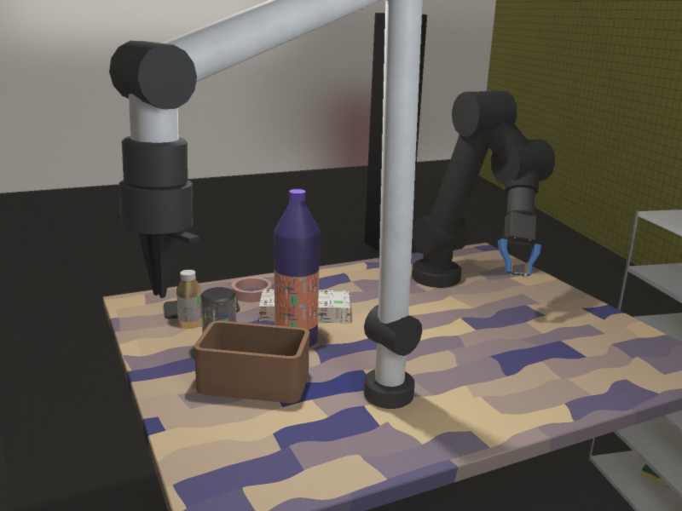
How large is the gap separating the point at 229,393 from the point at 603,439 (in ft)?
5.730

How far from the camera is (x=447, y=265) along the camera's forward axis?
1627mm

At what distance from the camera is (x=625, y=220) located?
4169 millimetres

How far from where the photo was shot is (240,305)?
1.487 m

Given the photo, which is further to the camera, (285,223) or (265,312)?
(265,312)

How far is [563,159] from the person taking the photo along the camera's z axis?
4817 millimetres

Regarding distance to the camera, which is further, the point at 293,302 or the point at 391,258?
the point at 293,302

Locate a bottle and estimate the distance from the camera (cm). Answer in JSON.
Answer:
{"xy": [188, 301], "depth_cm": 134.8}

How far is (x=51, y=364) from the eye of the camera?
2.753m

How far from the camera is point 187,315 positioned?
1.359 meters

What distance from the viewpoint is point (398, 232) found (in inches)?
40.06

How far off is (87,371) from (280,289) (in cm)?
175.9

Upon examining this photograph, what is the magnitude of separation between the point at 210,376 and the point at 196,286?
28.0cm

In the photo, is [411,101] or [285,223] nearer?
[411,101]

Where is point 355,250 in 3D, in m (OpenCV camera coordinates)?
(0.095, -0.030, 4.170)

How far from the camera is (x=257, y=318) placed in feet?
4.673

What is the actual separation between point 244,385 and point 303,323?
0.677ft

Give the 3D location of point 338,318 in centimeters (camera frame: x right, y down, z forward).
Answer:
(-0.5, 13.5, 141.4)
